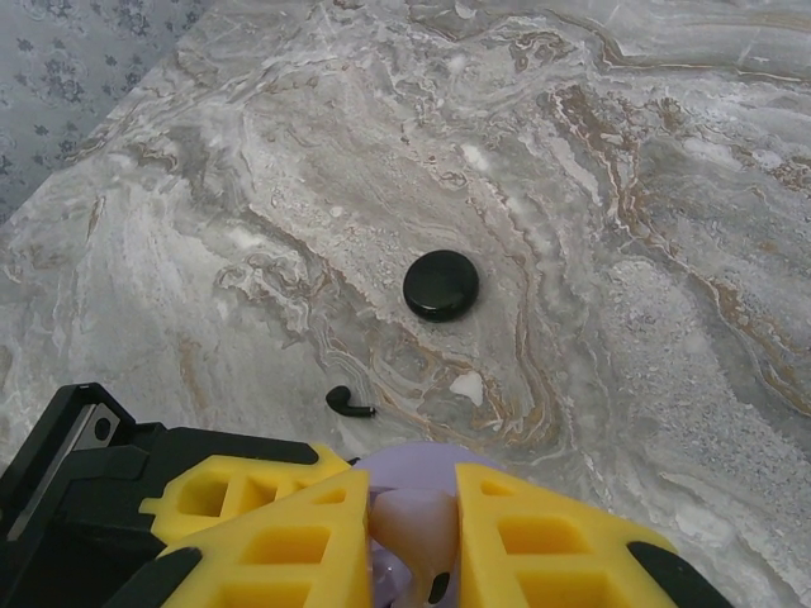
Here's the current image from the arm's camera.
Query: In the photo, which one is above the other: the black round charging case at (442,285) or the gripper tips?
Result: the black round charging case at (442,285)
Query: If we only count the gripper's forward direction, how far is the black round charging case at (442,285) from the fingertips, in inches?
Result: approx. 8.5 inches
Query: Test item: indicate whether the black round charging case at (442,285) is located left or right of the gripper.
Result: right
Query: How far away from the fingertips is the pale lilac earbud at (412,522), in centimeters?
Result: approx. 1.1 centimeters
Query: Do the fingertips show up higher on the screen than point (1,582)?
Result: yes
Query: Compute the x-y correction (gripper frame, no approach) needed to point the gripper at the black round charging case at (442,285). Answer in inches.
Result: right 0.8 inches, down 2.1 inches
